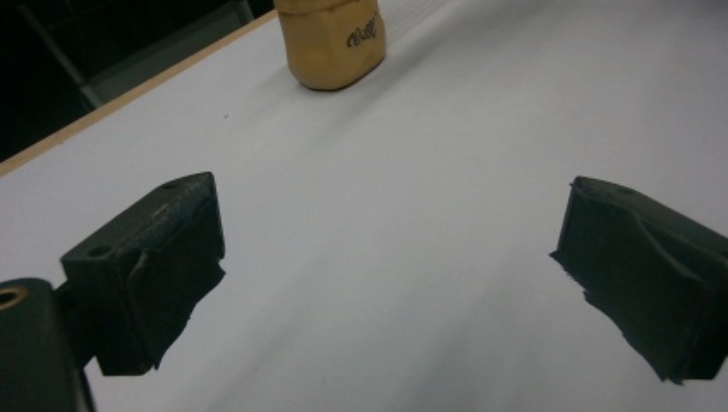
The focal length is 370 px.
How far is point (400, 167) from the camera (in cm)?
21.5
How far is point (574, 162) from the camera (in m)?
0.189
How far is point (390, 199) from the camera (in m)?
0.198
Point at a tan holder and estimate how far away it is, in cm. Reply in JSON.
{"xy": [335, 36], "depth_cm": 26.6}
